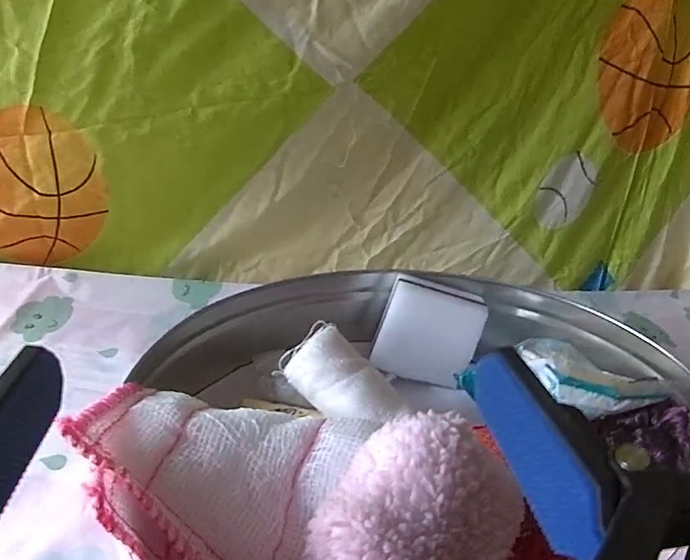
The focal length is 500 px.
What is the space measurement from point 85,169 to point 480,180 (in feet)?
1.056

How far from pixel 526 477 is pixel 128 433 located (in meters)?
0.115

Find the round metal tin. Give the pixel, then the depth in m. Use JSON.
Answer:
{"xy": [683, 374], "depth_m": 0.217}

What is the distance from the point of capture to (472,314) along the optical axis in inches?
11.18

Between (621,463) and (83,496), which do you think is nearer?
(621,463)

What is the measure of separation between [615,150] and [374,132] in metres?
0.231

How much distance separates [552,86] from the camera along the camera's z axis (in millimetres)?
380

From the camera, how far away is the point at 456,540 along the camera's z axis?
133mm

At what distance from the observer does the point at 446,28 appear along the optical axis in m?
0.338

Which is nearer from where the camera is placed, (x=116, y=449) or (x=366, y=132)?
(x=116, y=449)

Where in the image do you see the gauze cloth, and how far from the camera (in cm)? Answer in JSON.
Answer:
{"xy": [217, 477], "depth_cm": 14.9}

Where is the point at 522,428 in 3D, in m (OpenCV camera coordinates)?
(0.037, 0.031, 0.096)

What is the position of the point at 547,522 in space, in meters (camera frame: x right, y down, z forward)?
(0.039, 0.046, 0.081)

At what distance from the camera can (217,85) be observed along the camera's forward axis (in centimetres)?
32.6

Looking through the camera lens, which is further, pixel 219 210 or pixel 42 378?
pixel 219 210

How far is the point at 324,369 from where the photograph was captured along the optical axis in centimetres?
21.8

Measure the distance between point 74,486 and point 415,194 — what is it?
32.9 centimetres

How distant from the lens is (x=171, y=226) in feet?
1.274

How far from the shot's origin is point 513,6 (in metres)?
0.342
